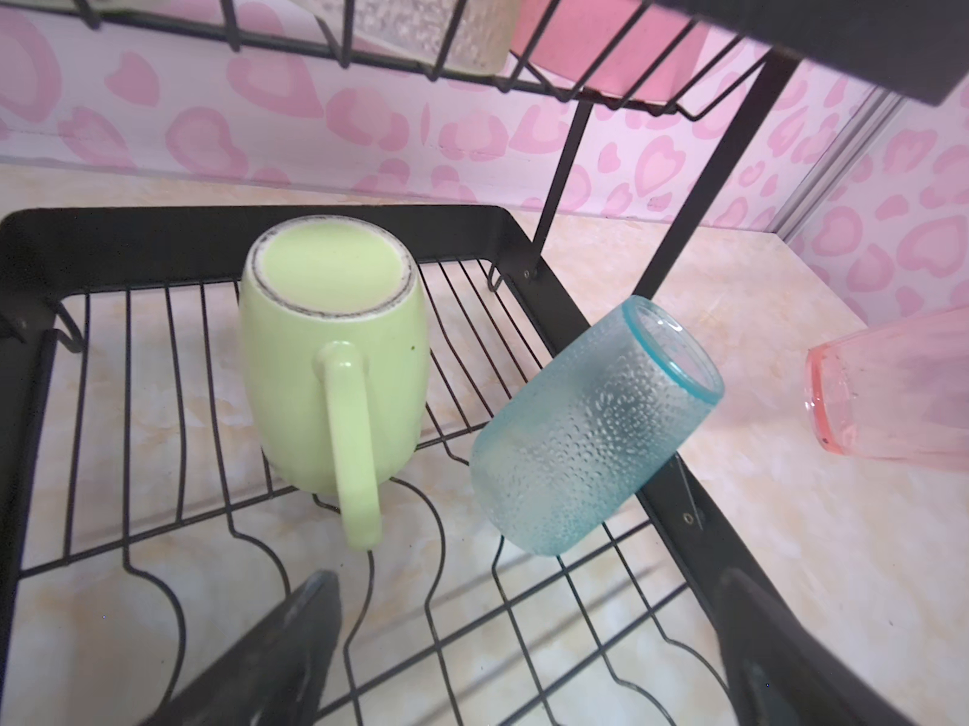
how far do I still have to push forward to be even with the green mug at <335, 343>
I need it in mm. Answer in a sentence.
Depth-wise, along the approach, the green mug at <335, 343> lies in front of the fingers by 67 mm.

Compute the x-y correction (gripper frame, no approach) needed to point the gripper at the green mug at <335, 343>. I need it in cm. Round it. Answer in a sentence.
To line the gripper up with the green mug at <335, 343> in its own frame, it should move 6 cm to the left and 3 cm up.

